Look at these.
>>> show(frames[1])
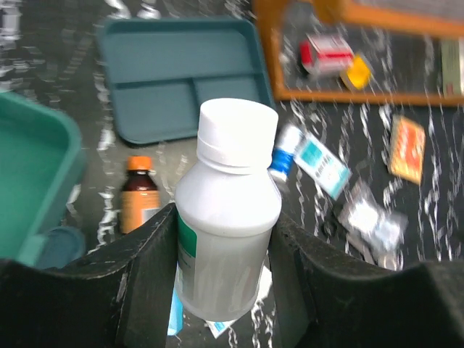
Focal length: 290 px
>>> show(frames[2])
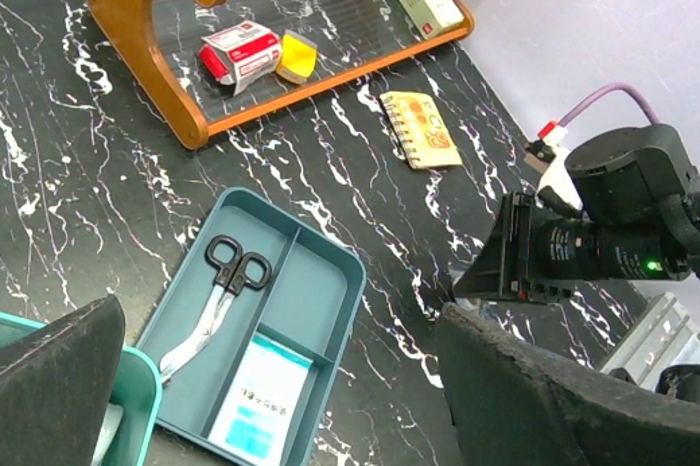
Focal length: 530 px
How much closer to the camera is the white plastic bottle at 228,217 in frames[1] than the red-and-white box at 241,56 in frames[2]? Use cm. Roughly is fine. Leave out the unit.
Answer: 42
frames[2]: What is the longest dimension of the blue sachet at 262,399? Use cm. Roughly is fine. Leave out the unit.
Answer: 10
